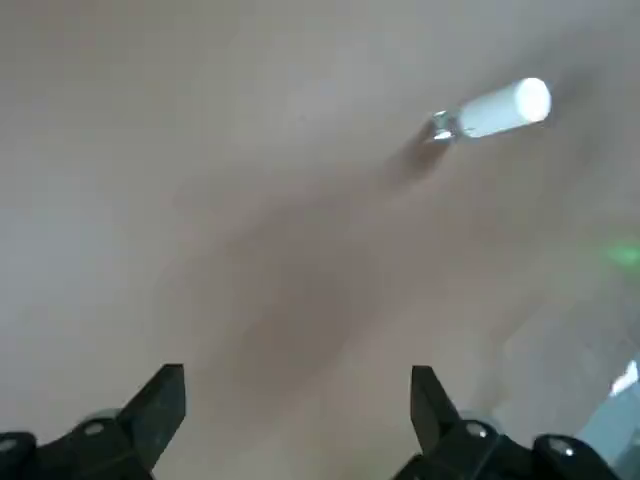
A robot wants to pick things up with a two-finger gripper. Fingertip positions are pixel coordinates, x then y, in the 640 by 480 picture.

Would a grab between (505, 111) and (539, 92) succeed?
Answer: No

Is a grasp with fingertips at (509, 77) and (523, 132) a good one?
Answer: Yes

